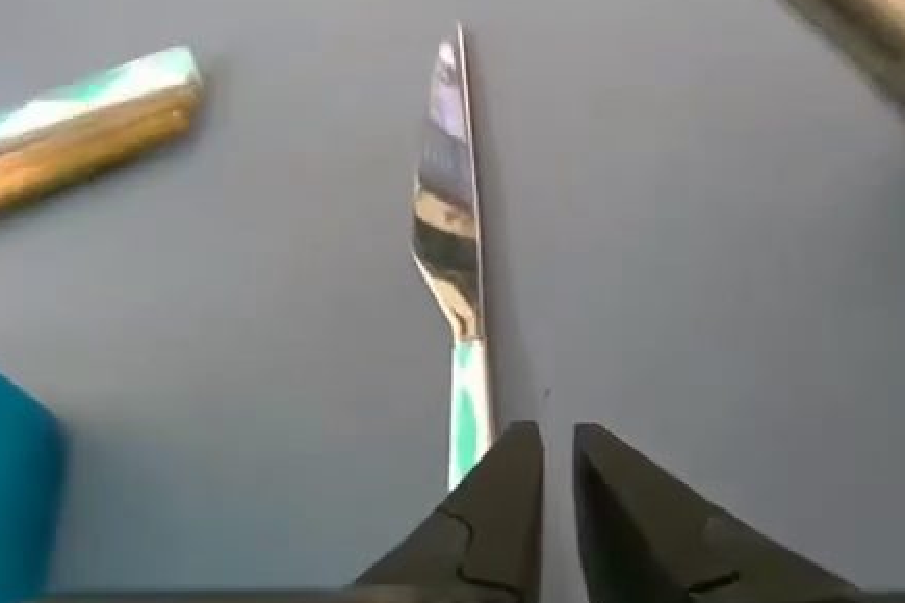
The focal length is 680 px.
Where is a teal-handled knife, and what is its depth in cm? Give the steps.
Position in the image: (444, 244)
Opposite edges: (415, 258), (479, 254)
Span in the image = sqrt((479 - 415)**2 + (258 - 254)**2) = 64 px
Actual span ~ 1.6 cm
Depth = focal length * actual span / span in the image = 680 * 1.6 / 64 = 17.0 cm
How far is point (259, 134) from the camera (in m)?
0.20
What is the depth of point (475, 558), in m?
0.06
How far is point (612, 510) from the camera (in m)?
0.08
